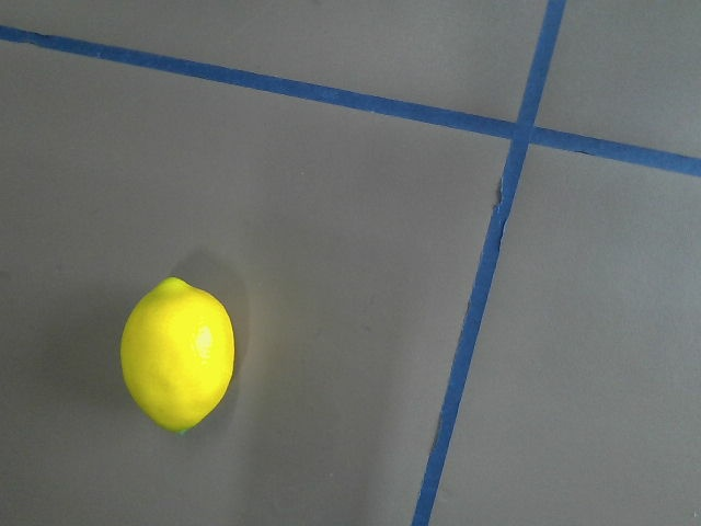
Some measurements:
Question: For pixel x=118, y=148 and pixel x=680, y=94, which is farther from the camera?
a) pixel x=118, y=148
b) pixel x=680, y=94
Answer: a)

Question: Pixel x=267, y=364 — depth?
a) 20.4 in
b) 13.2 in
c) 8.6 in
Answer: b)

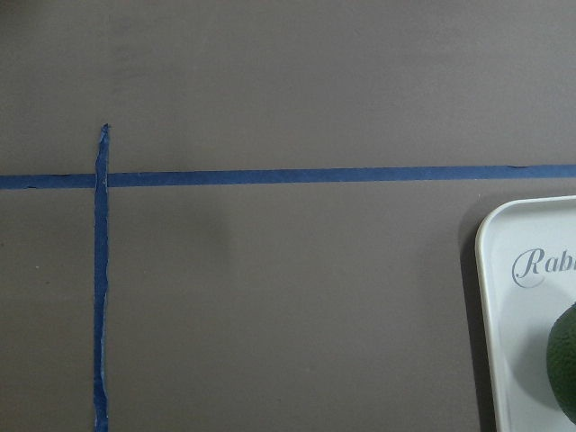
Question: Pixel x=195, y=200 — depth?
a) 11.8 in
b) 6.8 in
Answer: a)

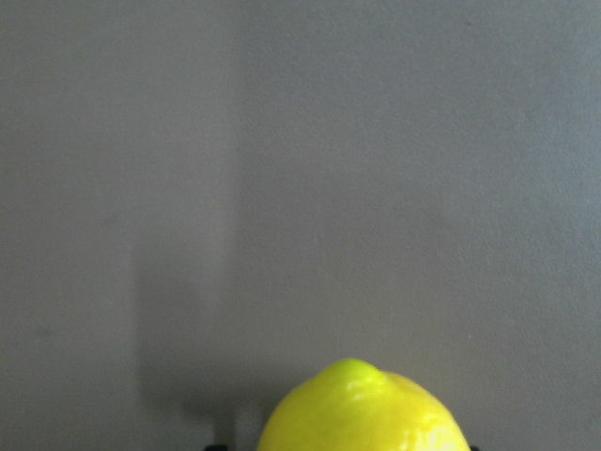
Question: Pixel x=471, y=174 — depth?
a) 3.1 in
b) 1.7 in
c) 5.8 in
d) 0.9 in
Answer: c)

